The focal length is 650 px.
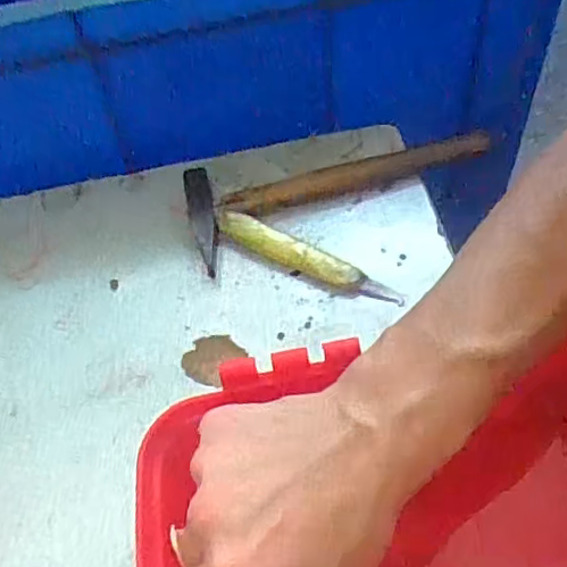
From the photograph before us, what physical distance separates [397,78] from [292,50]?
0.133 metres

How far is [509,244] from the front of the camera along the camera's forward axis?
11.09 inches

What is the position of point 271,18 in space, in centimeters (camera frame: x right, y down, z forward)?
(-0.9, -19.9, 48.5)

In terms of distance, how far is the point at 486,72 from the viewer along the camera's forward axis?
0.644m

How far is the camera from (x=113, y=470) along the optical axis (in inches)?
14.91

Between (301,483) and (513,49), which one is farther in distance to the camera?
(513,49)

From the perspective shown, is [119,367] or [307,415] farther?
[119,367]

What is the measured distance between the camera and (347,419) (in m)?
0.264

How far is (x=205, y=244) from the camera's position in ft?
1.507

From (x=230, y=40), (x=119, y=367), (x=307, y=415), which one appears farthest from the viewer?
(x=230, y=40)

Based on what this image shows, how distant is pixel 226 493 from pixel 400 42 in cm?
45.0

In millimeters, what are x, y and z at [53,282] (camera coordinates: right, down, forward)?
(-160, -1, 465)

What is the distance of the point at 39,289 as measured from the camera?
462mm

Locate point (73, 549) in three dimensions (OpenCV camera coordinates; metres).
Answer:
(-0.111, 0.141, 0.356)

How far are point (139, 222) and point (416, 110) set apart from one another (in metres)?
0.345

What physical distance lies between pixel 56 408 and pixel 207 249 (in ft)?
0.461

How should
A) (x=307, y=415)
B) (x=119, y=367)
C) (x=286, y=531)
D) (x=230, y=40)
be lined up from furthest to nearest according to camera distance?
1. (x=230, y=40)
2. (x=119, y=367)
3. (x=307, y=415)
4. (x=286, y=531)

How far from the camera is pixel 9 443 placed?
396 mm

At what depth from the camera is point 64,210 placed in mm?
506

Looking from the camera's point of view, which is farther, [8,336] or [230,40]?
[230,40]

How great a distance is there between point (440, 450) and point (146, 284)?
0.256 m

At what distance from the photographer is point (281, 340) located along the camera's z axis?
1.371ft

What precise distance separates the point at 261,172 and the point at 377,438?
290 mm
